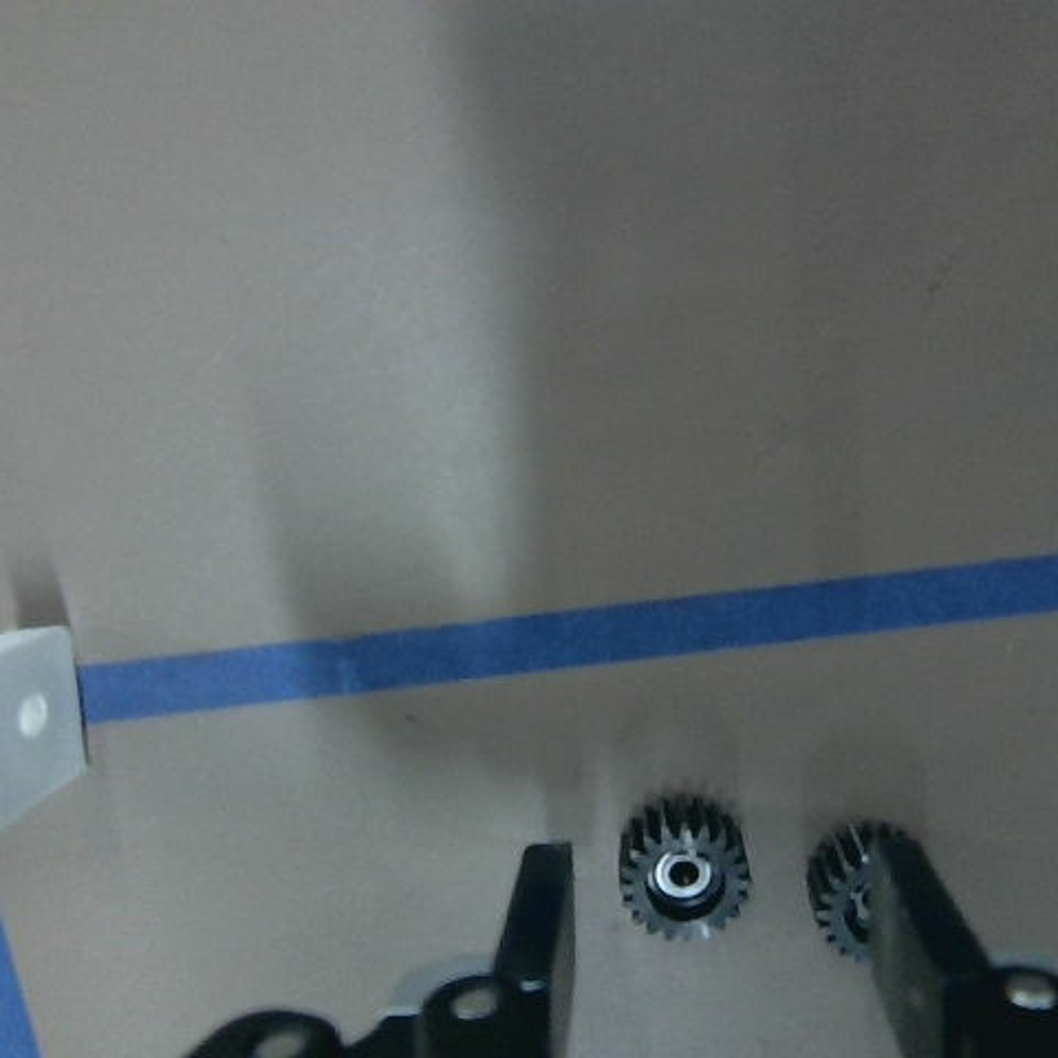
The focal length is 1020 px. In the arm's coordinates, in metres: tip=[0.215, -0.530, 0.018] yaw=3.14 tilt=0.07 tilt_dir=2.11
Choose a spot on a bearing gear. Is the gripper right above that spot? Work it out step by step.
Bearing gear: pixel (679, 876)
Going straight down, the gripper lands at: (713, 865)
Error right in the image: about -0.005 m
Error up in the image: about -0.002 m
Image right, in the arm's axes = (cos(yaw), sin(yaw)) = (cos(3.14), sin(3.14)) = (-1.000, 0.002)
Image up, in the arm's axes = (-sin(yaw), cos(yaw)) = (-0.002, -1.000)
Move = error right * image right + error up * image up = -0.005 * (-1.000, 0.002) + (-0.002) * (-0.002, -1.000) = (0.005, 0.002) m
Target = tip + move = (0.215, -0.530) + (0.005, 0.002) = (0.220, -0.528) m
Distance to move = sqrt(0.005^2 + 0.002^2) = 0.005 m
Lined up (within 0.02 m)? 0.005 < 0.02, so yes
